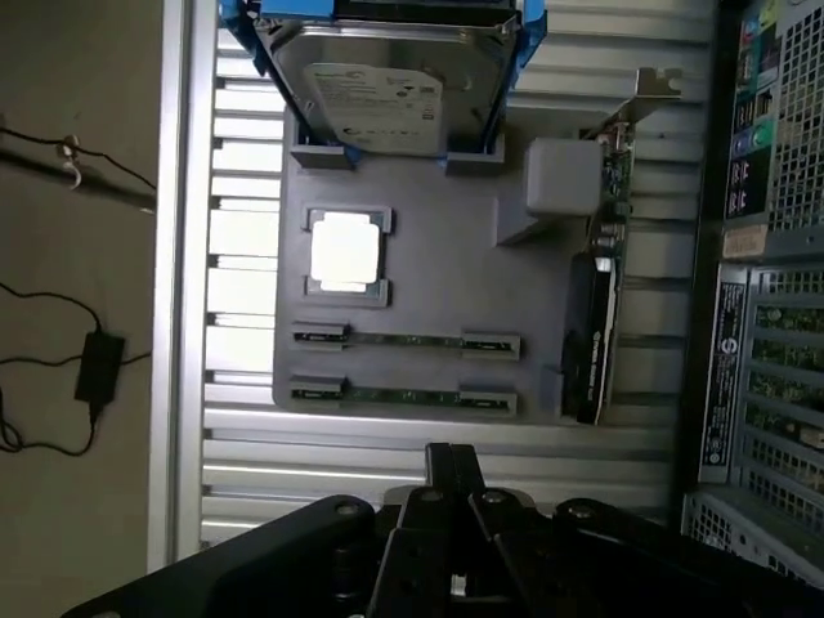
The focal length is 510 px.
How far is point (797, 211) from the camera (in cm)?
25.7
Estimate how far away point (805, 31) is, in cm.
25.8
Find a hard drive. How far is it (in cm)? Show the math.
Location: (410, 77)
Edges: (273, 78), (514, 78)
Size in pixels = 514 − 273 = 241 px
Actual size ≈ 10.8 cm
Depth = focal length × actual size / size in pixels = 510 × 10.8 / 241 = 22.9 cm
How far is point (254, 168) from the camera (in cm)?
34.2
